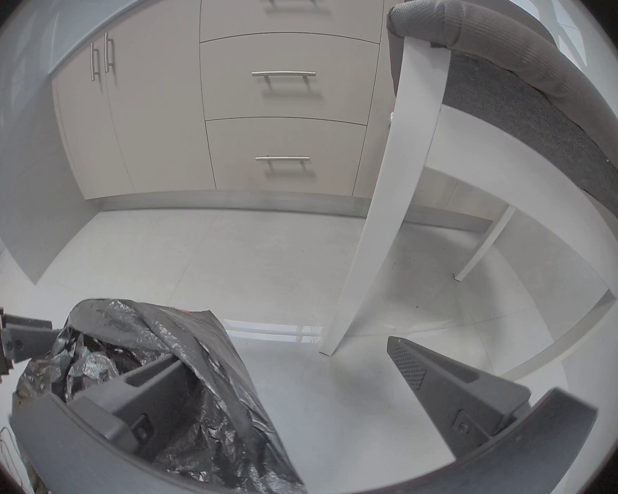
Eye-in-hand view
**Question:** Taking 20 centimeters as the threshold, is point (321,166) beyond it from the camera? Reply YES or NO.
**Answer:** YES.

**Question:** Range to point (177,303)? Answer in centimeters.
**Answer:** The camera is 36 centimeters from point (177,303).

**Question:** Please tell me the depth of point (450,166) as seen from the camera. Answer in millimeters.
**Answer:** 93 millimeters, roughly.

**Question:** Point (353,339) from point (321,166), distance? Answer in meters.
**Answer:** Roughly 0.46 meters in a straight line.

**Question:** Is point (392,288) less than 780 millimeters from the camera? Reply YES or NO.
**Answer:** YES.

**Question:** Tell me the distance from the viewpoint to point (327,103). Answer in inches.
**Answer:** Close to 16 inches.

